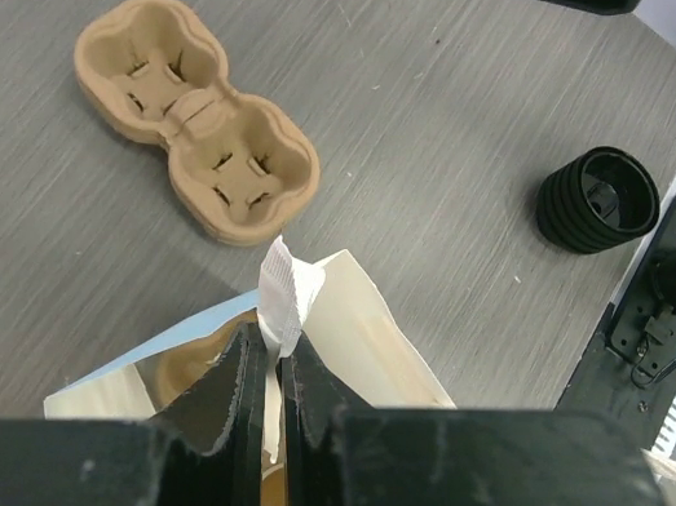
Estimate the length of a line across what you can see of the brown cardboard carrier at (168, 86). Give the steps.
Actual span: about 21.5 cm
Endpoints: (104, 15), (288, 219)
Apparent span = sqrt((288 - 104)^2 + (219 - 15)^2) = 275 px
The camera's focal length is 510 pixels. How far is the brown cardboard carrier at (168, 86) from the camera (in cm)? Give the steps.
Depth = focal length * actual span / apparent span = 510 * 21.5 / 275 = 39.9 cm
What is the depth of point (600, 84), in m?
0.550
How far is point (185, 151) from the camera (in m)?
0.396
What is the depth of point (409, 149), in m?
0.495
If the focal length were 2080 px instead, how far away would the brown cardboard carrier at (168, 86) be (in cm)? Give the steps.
Depth = focal length * actual span / apparent span = 2080 * 21.5 / 275 = 162.6 cm
